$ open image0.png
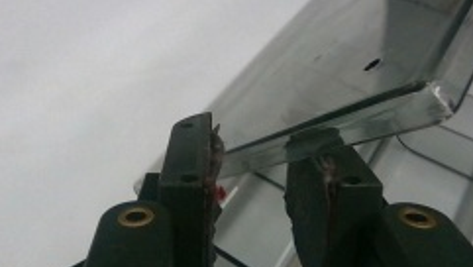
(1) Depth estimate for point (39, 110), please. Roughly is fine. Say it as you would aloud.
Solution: twenty-five centimetres
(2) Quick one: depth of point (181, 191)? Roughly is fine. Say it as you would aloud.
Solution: eight centimetres
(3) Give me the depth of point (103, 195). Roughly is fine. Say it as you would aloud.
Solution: twenty-one centimetres
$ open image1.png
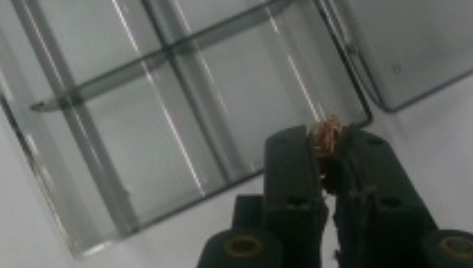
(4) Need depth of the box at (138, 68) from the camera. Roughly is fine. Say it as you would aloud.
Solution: twenty-three centimetres
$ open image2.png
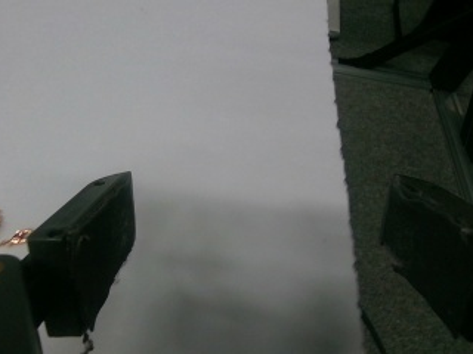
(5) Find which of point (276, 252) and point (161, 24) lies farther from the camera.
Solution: point (161, 24)
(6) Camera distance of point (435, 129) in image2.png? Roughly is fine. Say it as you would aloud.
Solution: one hundred seventeen centimetres
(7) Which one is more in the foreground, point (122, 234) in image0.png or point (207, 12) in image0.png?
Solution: point (122, 234) in image0.png
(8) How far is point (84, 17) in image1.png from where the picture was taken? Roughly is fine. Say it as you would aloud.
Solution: twenty-three centimetres
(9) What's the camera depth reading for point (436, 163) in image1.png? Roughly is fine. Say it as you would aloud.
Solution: twenty-three centimetres
